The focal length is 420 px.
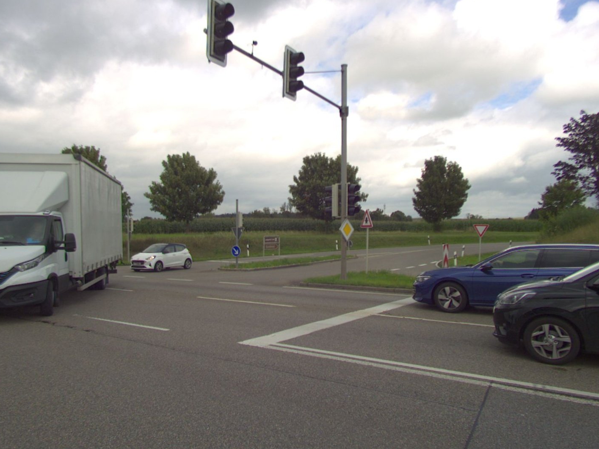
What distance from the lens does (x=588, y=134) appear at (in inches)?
1320

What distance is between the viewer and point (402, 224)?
75045mm

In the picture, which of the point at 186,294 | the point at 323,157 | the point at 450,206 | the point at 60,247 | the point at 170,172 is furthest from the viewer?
the point at 450,206

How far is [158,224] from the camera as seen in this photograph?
57.6 m

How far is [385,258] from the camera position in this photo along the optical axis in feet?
116

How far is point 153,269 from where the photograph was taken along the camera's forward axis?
21.8m

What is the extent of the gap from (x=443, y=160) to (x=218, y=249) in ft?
123

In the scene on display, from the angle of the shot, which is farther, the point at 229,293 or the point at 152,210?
the point at 152,210

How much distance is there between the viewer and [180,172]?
45.4 metres

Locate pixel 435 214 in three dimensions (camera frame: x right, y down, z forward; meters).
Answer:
(19.71, -1.41, 62.87)

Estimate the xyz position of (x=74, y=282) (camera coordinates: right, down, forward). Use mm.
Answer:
(-6208, 1556, 11270)

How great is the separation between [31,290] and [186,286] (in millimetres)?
6670

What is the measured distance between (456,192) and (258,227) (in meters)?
28.4

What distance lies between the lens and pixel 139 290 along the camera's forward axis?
13509 millimetres

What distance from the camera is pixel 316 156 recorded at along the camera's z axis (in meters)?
54.5

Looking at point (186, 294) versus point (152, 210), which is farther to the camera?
point (152, 210)

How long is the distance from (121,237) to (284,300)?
7545 millimetres

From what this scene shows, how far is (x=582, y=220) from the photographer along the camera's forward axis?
2951 centimetres

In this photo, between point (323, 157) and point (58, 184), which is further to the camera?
point (323, 157)

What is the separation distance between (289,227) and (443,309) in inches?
2204

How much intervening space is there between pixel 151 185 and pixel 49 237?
38317mm

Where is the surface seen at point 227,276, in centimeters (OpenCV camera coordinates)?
(-343, 239, 1978)

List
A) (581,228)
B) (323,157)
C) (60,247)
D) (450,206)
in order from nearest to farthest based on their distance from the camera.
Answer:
(60,247) → (581,228) → (323,157) → (450,206)
